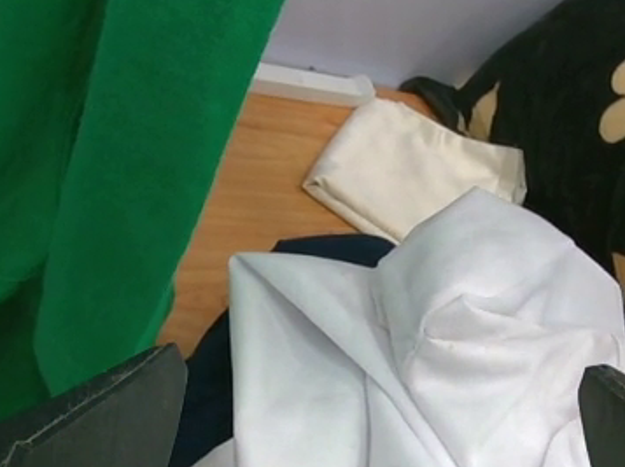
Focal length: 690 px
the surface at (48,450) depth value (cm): 9
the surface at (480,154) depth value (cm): 78
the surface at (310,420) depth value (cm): 24
